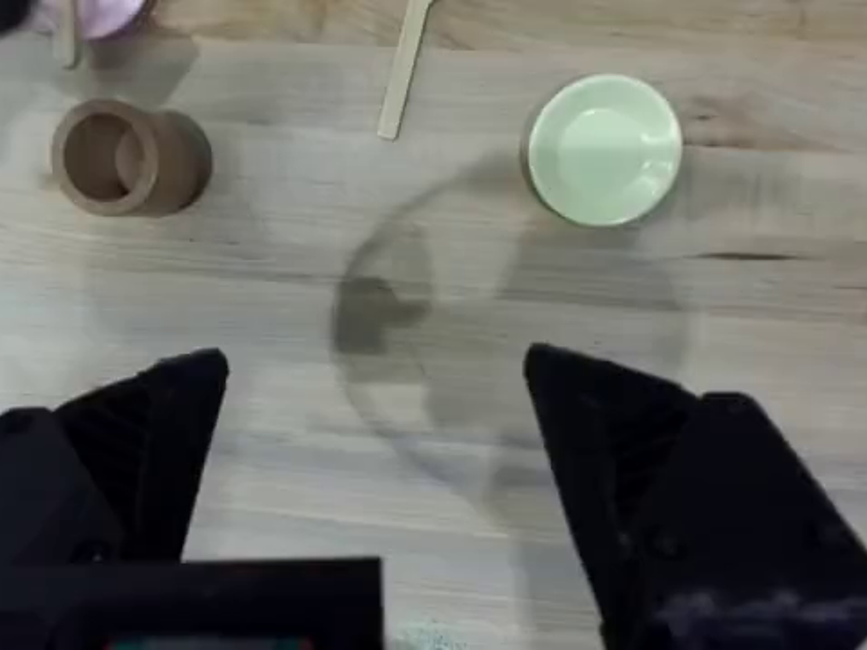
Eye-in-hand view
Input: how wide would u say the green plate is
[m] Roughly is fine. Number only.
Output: 0.08
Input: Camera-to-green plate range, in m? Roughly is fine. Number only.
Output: 0.36
